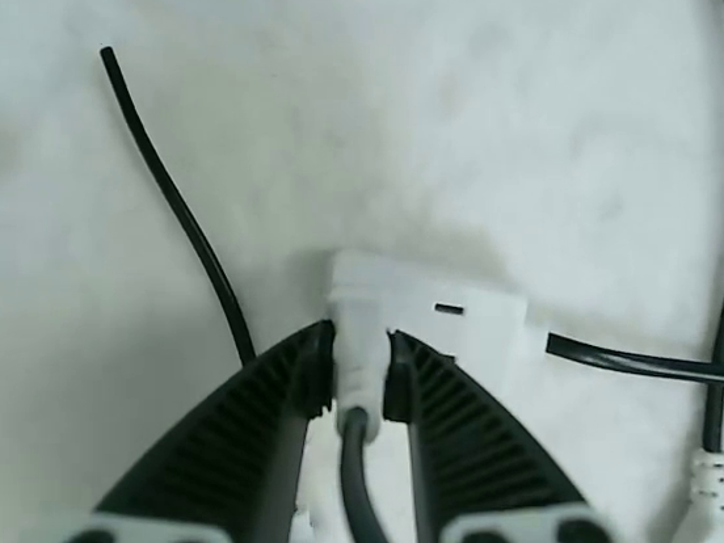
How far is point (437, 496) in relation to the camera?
0.086m

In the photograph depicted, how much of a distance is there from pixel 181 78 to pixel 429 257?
8.4 cm

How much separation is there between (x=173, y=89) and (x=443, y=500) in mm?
131

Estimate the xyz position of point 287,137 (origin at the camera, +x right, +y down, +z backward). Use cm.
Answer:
(-2.0, -3.7, -16.3)

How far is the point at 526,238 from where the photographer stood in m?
0.159

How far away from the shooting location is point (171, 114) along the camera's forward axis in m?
0.165

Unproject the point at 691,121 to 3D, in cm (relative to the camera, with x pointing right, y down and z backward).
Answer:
(8.5, -3.9, -15.3)

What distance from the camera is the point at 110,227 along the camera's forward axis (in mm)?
168

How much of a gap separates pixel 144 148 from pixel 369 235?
0.213 ft

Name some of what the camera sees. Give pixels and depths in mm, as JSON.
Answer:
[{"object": "white block", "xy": [468, 328], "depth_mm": 151}]

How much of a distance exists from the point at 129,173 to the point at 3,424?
0.266 feet

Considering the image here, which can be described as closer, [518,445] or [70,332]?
[518,445]

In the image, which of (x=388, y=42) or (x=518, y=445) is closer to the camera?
(x=518, y=445)

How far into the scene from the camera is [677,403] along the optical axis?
159 millimetres

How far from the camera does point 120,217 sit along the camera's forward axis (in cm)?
16.8

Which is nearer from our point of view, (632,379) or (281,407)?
(281,407)

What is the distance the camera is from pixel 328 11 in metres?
0.160

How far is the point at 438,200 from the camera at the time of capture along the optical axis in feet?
0.525
